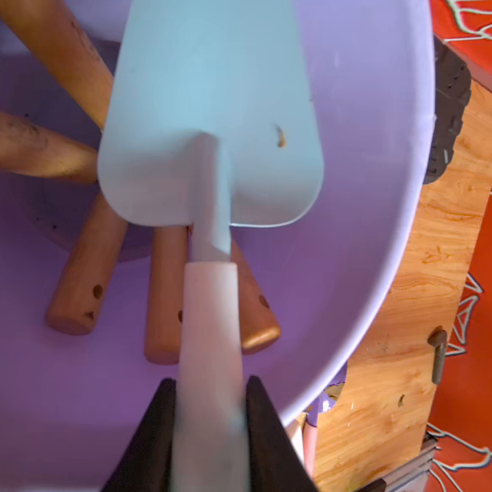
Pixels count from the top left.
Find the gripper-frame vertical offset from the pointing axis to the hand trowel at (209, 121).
Move 7.6 centimetres up.
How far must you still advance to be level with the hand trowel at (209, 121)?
5.0 centimetres or so.
